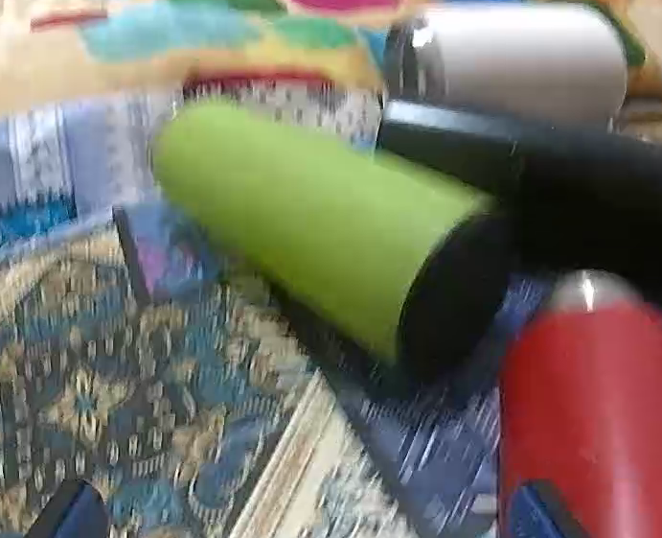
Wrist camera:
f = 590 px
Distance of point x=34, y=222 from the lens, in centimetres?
42.5 centimeters.
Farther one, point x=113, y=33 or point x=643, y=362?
Point x=113, y=33.
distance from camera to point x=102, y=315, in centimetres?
24.8 centimeters.
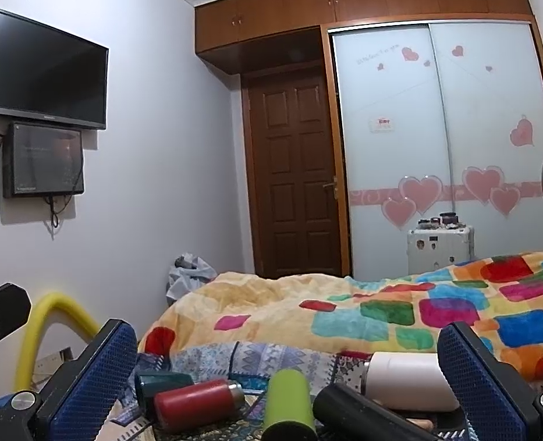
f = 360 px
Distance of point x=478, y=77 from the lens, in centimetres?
193.7 centimeters.
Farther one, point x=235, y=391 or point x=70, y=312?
Point x=70, y=312.
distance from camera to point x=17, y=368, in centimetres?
107.2 centimeters.
